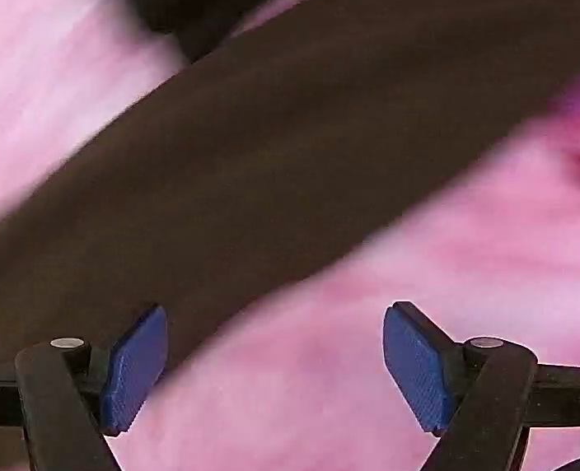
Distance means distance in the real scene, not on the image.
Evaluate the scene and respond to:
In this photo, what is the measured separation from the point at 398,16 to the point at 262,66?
5.3 cm

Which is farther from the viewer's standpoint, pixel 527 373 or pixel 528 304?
pixel 528 304

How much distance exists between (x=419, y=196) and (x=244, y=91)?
80 millimetres

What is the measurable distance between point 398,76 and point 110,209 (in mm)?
129

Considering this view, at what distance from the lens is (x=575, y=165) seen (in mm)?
157

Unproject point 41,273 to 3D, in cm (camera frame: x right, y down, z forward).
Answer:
(-11.0, 1.9, 26.0)

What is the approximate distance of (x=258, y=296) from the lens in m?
0.197

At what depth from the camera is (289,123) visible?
21.2 centimetres

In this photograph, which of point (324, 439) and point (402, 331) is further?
point (324, 439)

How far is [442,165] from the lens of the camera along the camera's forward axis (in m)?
0.179

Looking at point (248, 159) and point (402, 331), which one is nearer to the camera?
point (402, 331)

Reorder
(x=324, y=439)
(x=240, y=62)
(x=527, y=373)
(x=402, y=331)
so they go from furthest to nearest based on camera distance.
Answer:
(x=240, y=62) → (x=324, y=439) → (x=402, y=331) → (x=527, y=373)

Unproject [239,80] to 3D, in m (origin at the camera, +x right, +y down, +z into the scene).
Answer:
(-0.019, -0.057, 0.223)

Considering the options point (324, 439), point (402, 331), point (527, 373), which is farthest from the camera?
point (324, 439)

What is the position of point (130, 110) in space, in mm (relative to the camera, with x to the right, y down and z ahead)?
(-70, -54, 259)

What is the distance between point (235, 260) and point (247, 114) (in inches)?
2.11

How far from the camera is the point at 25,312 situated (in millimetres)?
255

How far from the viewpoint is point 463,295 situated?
0.162m

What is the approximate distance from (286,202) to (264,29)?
0.069 metres

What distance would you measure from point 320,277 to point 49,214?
0.148m

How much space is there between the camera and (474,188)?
17.1 cm

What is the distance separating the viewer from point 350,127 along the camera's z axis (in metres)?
0.201

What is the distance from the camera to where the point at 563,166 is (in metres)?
0.159
